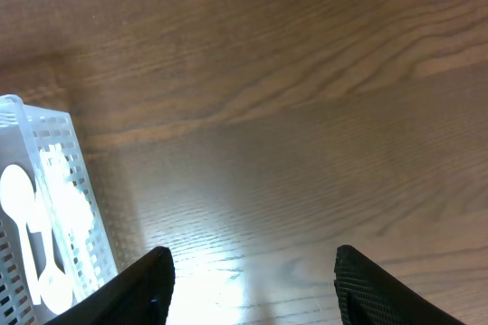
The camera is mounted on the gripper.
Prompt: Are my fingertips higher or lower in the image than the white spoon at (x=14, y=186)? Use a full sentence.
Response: The fingertips are lower in the image.

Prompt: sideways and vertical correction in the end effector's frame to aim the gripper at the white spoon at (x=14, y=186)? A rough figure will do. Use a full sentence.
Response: To line the gripper up with the white spoon at (x=14, y=186) in its own frame, it should move 27cm to the left and 9cm down.

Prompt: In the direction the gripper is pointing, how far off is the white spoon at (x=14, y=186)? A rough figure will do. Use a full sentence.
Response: Ignoring sideways offset, the white spoon at (x=14, y=186) is ahead of the fingertips along the tool axis by 22cm.

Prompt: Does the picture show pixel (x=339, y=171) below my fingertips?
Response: No.

